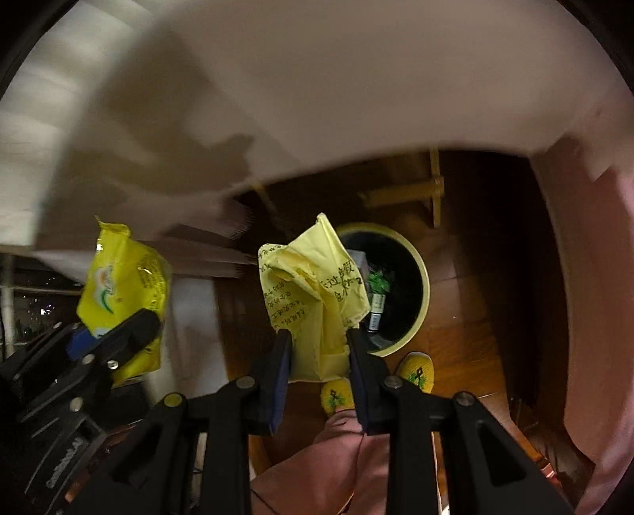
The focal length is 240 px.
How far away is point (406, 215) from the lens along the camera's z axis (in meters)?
0.62

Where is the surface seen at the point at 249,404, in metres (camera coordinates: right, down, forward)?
(-0.023, 0.044, 0.070)

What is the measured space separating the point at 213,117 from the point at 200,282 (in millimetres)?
679

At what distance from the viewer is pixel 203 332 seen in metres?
0.65

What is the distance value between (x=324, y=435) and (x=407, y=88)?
622 mm

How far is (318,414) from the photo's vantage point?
2.190ft

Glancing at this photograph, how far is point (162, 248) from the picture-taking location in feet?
1.31

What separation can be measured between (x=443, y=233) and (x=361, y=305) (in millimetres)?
578

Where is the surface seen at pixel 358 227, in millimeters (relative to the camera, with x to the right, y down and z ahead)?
(73, -80, 426)

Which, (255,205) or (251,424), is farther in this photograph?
(255,205)

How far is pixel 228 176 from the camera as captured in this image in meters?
0.14

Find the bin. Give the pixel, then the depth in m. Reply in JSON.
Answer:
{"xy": [420, 317], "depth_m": 0.367}

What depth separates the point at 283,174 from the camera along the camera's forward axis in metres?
0.15

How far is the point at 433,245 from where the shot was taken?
0.59 meters

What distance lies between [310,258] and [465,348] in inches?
24.67

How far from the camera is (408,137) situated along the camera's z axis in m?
0.12

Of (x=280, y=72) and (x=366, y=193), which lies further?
(x=366, y=193)

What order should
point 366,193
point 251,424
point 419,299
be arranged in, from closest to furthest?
point 251,424 < point 419,299 < point 366,193
